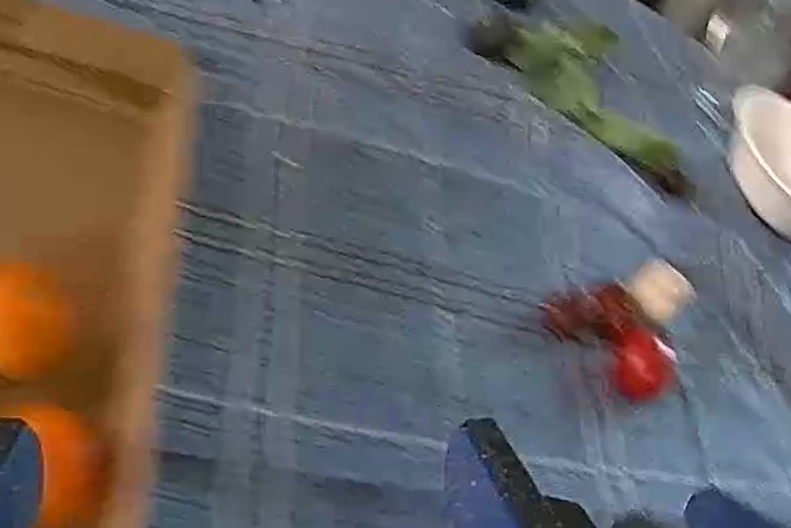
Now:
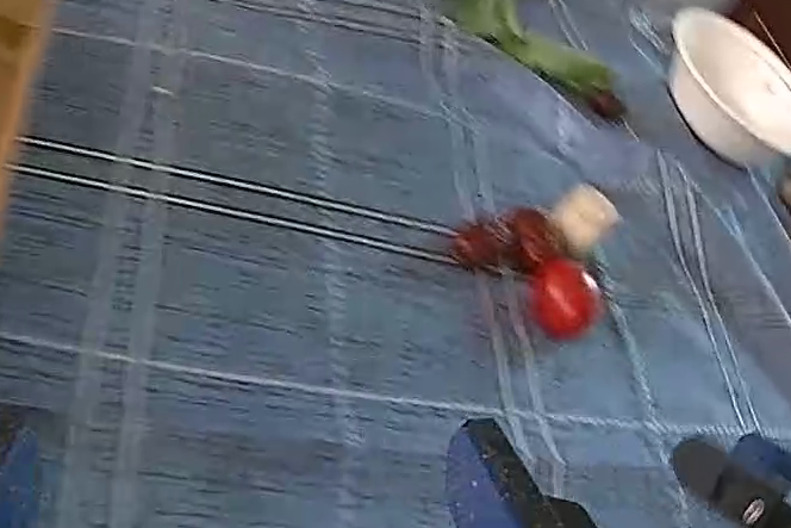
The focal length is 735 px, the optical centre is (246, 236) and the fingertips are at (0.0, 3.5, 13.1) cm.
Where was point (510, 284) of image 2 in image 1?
[595, 351]
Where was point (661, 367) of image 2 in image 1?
[722, 429]
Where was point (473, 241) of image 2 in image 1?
[564, 311]
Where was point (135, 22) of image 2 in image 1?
[252, 89]
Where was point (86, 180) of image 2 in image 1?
[219, 242]
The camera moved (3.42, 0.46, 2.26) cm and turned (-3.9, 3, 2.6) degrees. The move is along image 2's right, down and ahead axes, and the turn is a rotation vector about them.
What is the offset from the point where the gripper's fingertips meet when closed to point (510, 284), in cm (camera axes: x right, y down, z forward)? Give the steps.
In image 1: (595, 351)
Lens distortion: too large to triangulate
Depth ≈ 30.5 cm
Right of the camera ≈ 11.5 cm
Down from the camera ≈ 2.1 cm
Offset = (right, down, depth) − fingertips = (11.5, 2.1, 30.5) − (0.0, 3.5, 13.1) = (11.5, -1.4, 17.4) cm
Is that point where the fingertips would close? no
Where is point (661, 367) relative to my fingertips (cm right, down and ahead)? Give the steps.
In image 1: (722, 429)
Lens distortion: too large to triangulate
Depth ≈ 30.4 cm
Right of the camera ≈ 19.7 cm
Down from the camera ≈ 6.2 cm
Offset = (right, down, depth) − fingertips = (19.7, 6.2, 30.4) − (0.0, 3.5, 13.1) = (19.7, 2.7, 17.3) cm
Is that point where the fingertips would close? no
